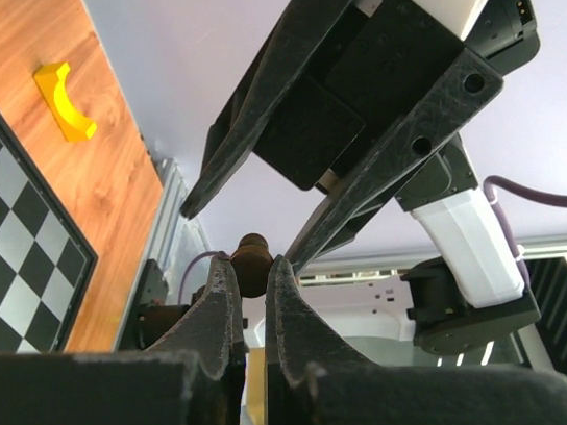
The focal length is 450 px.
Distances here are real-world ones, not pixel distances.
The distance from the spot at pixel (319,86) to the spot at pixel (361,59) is 2.2 cm.
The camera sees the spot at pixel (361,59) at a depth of 20.1 cm.
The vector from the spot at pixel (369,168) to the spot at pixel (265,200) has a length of 66.8 cm.
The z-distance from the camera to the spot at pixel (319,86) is 20.9 cm.
